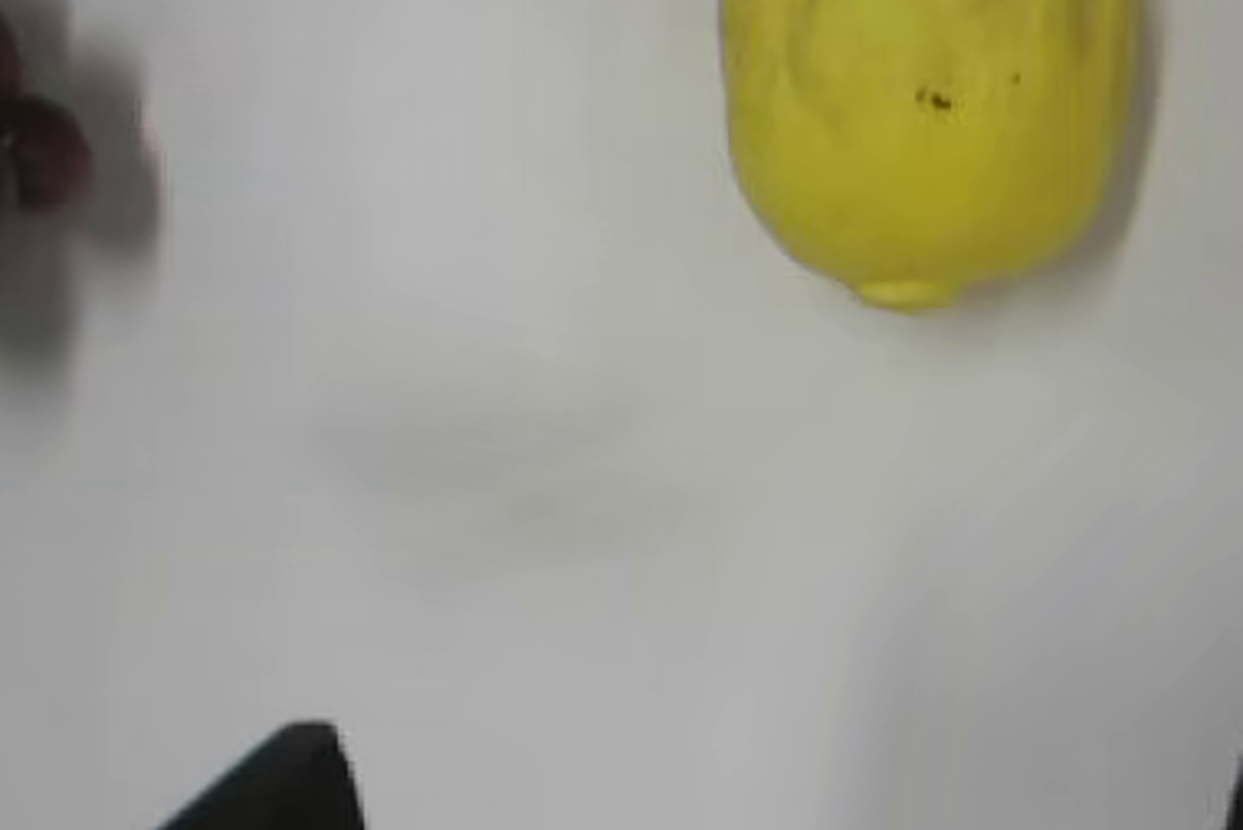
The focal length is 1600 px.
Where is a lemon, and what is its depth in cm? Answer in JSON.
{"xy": [929, 21], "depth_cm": 22.3}
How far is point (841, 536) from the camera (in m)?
0.300
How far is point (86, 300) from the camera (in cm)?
30.6
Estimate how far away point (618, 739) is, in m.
0.309
